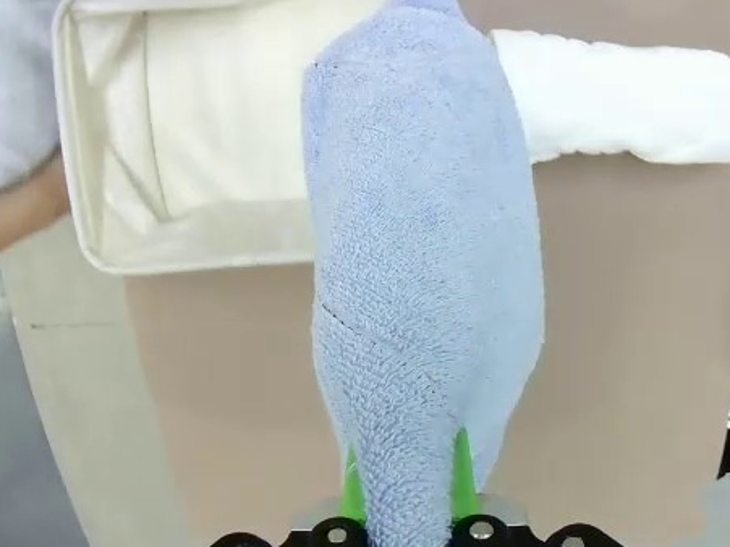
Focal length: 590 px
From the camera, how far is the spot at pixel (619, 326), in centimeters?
I'd say 48.9 cm.
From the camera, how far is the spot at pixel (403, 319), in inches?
It's about 5.3 in away.
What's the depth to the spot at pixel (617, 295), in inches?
19.0 in or so.
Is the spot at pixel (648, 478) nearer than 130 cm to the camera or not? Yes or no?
Yes.
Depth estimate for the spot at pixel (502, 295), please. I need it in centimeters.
Around 15.6 cm.
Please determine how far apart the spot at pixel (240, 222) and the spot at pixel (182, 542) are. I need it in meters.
About 1.686 m, straight-line.
